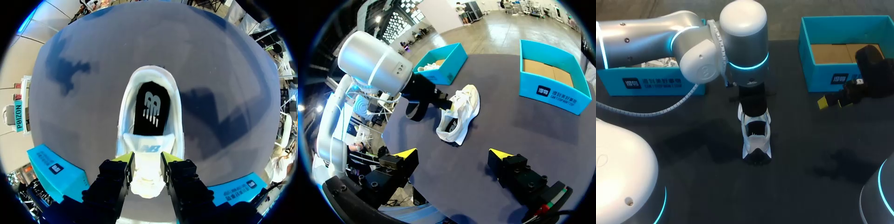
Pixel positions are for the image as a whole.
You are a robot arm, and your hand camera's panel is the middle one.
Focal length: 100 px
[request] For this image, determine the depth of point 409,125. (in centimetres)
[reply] 63.3 centimeters
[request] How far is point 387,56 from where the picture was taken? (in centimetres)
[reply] 13.3 centimeters
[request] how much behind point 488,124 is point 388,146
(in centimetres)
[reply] 29.4 centimeters
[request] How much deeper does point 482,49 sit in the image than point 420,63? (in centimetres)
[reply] 122.0 centimeters
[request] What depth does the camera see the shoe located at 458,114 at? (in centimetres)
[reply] 35.0 centimeters
